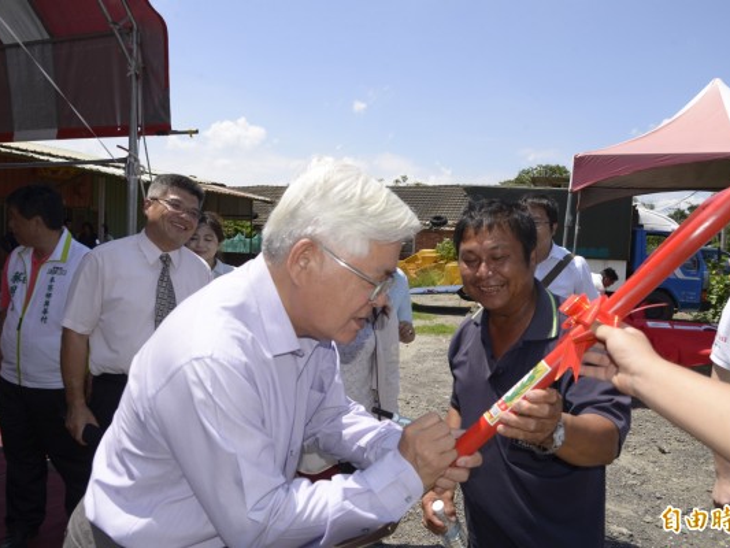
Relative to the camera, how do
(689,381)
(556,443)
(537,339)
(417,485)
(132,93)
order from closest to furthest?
(689,381)
(417,485)
(556,443)
(537,339)
(132,93)

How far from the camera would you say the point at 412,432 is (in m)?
1.39

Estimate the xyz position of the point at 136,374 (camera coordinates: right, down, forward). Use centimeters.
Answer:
(-53, 23, 138)

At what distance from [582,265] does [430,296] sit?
12.7 m

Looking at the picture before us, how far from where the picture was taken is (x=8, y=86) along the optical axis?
488cm

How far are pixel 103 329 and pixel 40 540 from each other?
1.57 metres

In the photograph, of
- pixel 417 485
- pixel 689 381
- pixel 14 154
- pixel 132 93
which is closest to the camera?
pixel 689 381

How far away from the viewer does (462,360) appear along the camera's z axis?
2121mm

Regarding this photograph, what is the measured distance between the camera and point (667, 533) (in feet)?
13.1

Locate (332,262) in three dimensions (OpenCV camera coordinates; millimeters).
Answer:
(-76, -27, 1368)

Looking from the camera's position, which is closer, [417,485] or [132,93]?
[417,485]

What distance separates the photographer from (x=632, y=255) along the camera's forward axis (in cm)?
1434

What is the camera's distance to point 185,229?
313cm

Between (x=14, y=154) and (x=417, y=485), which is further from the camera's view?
(x=14, y=154)

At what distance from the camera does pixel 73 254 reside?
3531mm

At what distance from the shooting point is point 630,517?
13.7 ft

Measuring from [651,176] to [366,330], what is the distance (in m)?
5.83

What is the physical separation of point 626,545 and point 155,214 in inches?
139

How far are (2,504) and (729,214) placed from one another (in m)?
4.62

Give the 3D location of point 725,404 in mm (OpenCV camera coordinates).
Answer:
(620, 225, 1002)

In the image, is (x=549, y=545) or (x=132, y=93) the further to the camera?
(x=132, y=93)

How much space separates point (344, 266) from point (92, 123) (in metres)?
3.93

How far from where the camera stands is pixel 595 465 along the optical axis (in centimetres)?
167
